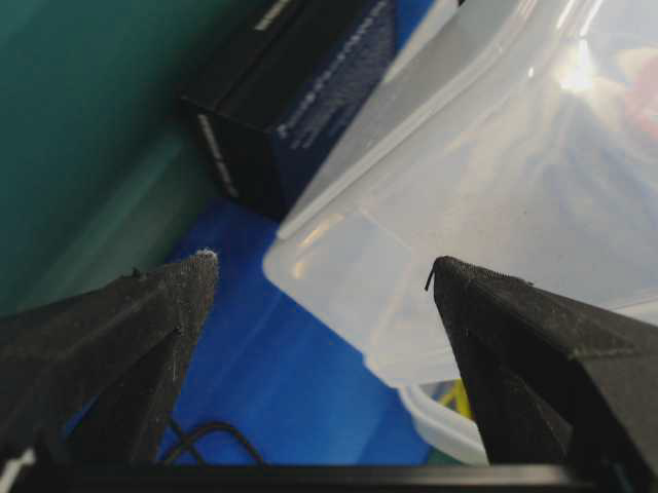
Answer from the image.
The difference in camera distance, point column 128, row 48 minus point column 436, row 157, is -0.100 m.
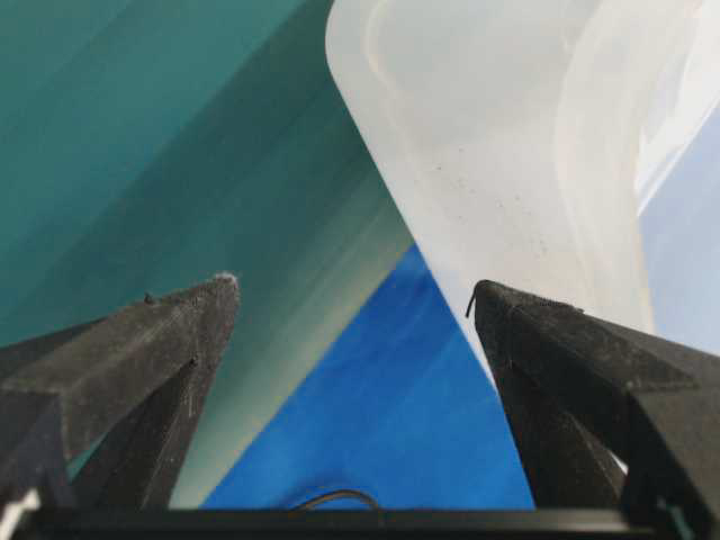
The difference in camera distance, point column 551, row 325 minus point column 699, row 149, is -0.215 m.
